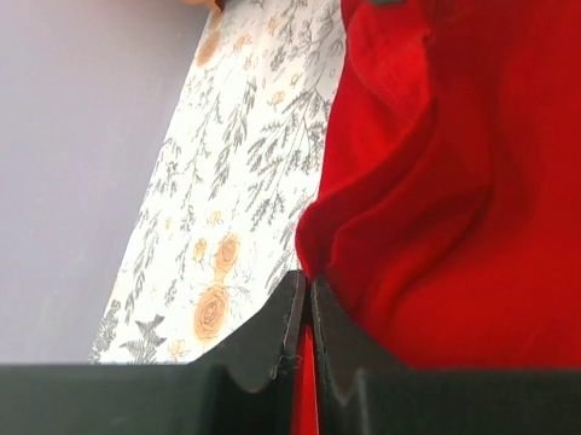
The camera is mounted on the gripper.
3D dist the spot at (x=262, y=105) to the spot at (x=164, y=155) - 15.3 cm.
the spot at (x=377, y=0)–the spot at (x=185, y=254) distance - 25.3 cm.
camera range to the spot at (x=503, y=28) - 20.2 cm.
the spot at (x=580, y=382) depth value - 3.1 cm.
